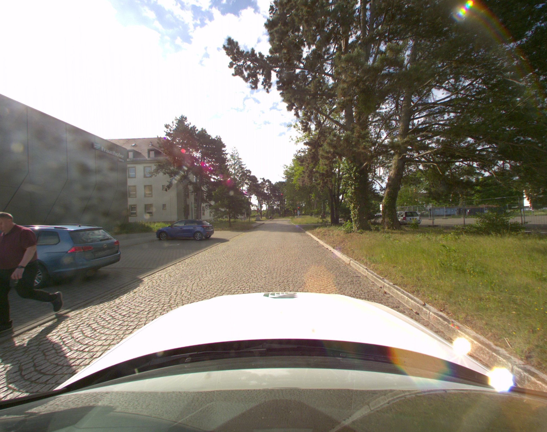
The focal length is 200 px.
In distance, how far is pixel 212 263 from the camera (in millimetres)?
7058

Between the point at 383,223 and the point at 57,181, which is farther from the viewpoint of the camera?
the point at 57,181

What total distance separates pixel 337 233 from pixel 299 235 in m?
3.45

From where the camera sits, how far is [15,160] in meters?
14.7

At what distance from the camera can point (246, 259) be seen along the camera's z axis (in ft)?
24.1

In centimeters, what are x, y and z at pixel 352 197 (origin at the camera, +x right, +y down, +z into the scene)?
(429, -96, 1161)

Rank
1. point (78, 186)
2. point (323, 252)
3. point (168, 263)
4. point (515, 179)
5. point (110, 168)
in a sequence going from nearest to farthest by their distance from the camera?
point (168, 263)
point (323, 252)
point (515, 179)
point (78, 186)
point (110, 168)

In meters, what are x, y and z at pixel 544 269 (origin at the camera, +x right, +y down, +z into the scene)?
(5.55, 1.12, 4.25)

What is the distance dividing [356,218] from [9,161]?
23.5 meters

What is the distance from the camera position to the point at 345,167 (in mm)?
11938

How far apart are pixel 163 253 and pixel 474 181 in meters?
20.0

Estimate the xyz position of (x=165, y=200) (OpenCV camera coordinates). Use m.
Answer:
(-20.19, -2.61, 37.04)

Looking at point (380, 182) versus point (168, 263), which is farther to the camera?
point (380, 182)

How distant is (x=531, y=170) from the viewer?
7.61 m

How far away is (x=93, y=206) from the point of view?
20.7 meters

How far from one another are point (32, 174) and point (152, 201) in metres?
21.8

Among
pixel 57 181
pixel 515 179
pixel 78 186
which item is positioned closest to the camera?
pixel 515 179

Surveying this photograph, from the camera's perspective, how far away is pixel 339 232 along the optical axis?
12617 mm

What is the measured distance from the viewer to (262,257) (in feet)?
24.8

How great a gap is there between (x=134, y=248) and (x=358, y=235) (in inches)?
480

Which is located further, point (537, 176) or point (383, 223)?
point (383, 223)

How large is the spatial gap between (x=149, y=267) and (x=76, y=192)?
1890cm

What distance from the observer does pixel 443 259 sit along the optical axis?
4722 millimetres
